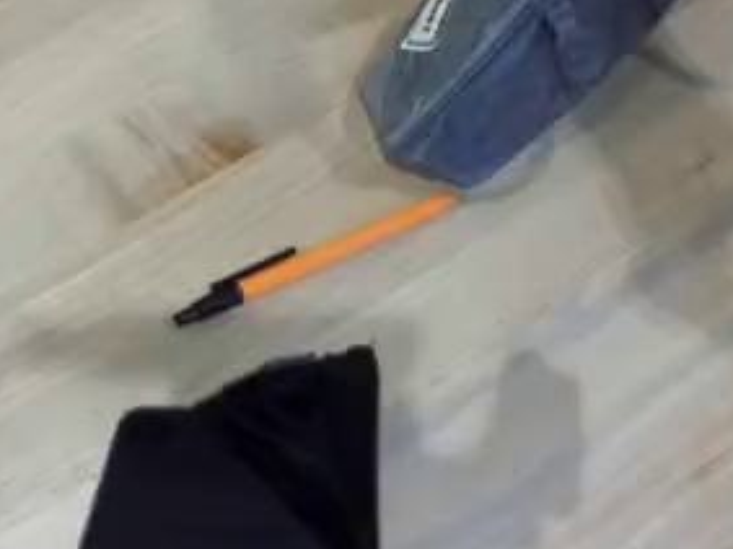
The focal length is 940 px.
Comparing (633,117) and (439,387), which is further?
(633,117)

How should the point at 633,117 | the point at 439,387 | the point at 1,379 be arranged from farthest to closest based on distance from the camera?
1. the point at 633,117
2. the point at 439,387
3. the point at 1,379

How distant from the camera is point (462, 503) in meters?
0.45

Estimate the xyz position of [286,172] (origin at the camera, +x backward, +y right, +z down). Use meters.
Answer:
(-0.452, -0.038, -0.049)

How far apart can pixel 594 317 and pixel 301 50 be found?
0.639ft

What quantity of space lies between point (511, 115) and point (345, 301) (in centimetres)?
11.6

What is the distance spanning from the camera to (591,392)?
1.522 ft

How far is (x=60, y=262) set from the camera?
430 millimetres

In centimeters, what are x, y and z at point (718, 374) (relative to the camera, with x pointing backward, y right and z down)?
(-47.6, 17.9, 5.1)

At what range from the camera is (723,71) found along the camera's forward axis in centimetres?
49.6

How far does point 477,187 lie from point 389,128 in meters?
0.06

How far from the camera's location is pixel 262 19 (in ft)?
1.50

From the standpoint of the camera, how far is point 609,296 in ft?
1.55

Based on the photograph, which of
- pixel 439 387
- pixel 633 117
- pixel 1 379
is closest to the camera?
pixel 1 379

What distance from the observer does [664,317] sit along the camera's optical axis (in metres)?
0.47

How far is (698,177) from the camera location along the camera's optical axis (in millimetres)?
487

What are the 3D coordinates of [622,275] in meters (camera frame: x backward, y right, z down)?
(-0.474, 0.129, 0.001)

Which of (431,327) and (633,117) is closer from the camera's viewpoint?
(431,327)

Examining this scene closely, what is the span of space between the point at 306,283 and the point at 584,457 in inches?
6.31

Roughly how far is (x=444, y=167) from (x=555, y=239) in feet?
0.25

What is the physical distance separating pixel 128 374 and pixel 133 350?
0.01 m

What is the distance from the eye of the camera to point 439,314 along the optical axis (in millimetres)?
456
